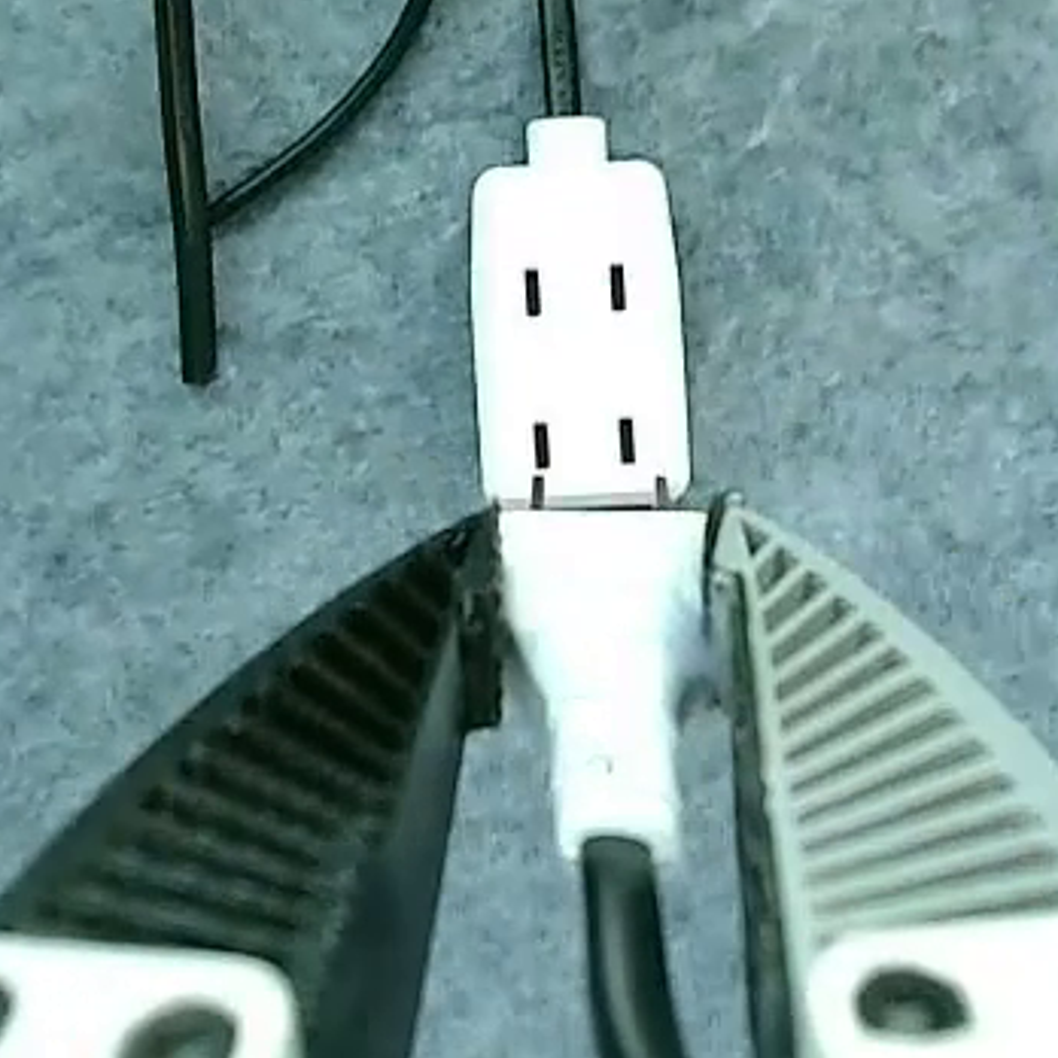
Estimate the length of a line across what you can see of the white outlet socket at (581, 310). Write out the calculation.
Actual size: about 2.9 cm
Endpoints: (473, 316), (683, 305)
Apparent size = sqrt((683 - 473)^2 + (316 - 305)^2) = 210 px
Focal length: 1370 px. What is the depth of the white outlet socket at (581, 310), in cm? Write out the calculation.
Depth = focal length * actual size / apparent size = 1370 * 2.9 / 210 = 18.9 cm
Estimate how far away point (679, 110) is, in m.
0.21
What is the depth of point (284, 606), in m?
0.21
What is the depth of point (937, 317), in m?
0.21
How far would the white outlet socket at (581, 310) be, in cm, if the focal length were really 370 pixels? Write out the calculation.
Depth = focal length * actual size / apparent size = 370 * 2.9 / 210 = 5.1 cm
